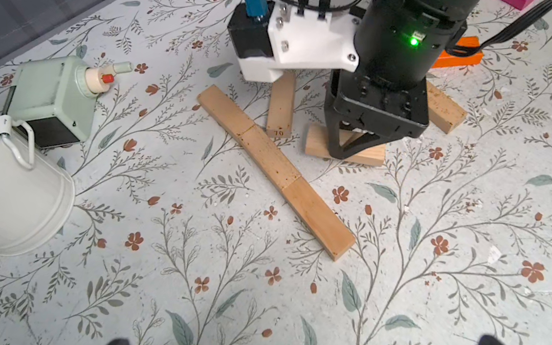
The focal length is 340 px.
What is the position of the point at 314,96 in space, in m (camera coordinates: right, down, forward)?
(0.045, -0.080, 0.382)

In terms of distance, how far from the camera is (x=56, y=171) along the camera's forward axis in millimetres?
344

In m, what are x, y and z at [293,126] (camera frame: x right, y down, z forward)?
(0.020, -0.047, 0.369)

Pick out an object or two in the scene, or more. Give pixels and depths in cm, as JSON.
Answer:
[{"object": "single tan block", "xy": [279, 108], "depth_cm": 36.4}, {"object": "green sharpener", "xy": [58, 100], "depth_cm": 35.4}]

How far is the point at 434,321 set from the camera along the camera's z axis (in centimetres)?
26.5

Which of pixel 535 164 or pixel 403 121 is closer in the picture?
pixel 403 121

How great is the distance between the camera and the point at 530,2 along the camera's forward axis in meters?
0.40

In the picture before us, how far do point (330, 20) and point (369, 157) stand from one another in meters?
0.14

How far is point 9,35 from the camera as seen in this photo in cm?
49.8

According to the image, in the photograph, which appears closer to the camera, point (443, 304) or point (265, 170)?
point (443, 304)

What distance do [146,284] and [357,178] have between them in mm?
209

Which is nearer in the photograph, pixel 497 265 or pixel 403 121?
pixel 403 121

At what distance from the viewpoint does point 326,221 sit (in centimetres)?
30.1

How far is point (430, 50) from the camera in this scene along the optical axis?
0.20 m

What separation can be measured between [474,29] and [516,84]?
0.09 m

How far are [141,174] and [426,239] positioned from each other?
0.28m

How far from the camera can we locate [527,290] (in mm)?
264

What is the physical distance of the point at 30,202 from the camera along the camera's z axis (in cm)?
31.5
